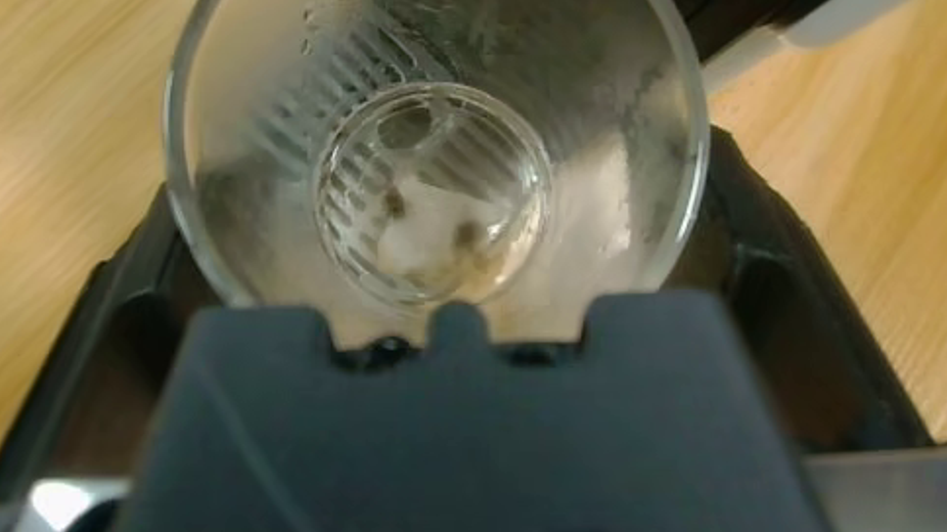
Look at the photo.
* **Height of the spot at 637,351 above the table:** 12.9 cm
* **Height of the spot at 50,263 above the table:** 0.0 cm
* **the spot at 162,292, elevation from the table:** 9.4 cm
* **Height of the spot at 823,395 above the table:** 11.0 cm
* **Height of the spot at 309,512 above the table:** 13.3 cm
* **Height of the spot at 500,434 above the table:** 13.2 cm
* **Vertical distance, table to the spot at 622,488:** 13.6 cm
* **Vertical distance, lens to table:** 18.1 cm
